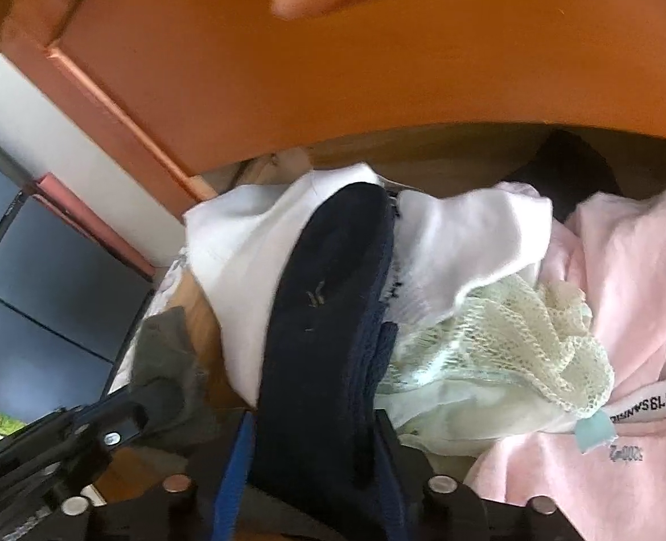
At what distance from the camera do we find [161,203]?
0.247 m

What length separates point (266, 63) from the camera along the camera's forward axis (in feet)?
0.431

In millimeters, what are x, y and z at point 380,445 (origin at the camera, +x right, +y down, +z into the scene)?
(15, 52, 94)

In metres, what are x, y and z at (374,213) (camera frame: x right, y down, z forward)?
(0.017, -0.024, 0.146)

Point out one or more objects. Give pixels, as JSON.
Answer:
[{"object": "navy sock", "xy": [328, 334]}]

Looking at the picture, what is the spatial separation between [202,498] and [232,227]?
0.168 meters

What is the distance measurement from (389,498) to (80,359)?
155.7cm

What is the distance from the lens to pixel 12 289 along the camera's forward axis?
910 mm

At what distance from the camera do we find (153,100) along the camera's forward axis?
16.5cm

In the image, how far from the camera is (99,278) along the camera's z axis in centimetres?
126.7

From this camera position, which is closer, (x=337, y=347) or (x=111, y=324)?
(x=337, y=347)

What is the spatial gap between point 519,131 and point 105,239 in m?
1.610

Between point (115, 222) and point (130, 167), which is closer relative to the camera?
point (130, 167)

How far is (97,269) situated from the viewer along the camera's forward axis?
125.8 cm

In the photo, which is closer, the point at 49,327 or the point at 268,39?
the point at 268,39

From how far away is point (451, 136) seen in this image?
0.806 ft

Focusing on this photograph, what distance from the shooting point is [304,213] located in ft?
0.581

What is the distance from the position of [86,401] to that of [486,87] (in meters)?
1.659
